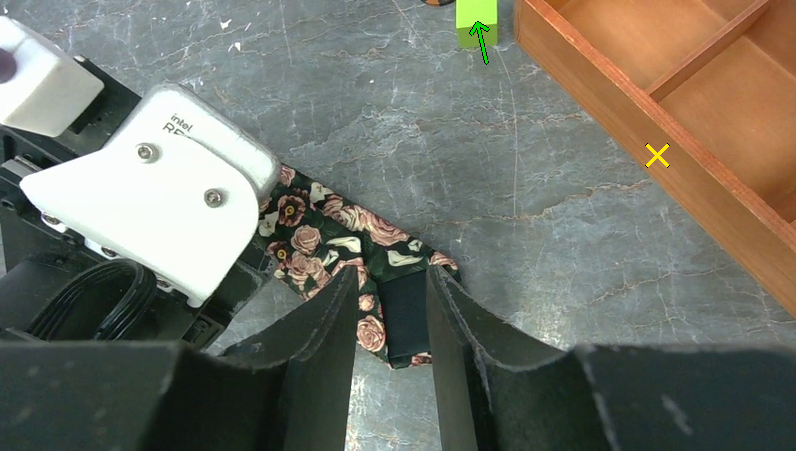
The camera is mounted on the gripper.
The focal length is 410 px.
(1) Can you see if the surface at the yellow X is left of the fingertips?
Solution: nope
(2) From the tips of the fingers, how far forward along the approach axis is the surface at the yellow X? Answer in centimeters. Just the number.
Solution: 8.1
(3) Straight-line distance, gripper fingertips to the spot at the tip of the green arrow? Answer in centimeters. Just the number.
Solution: 17.8
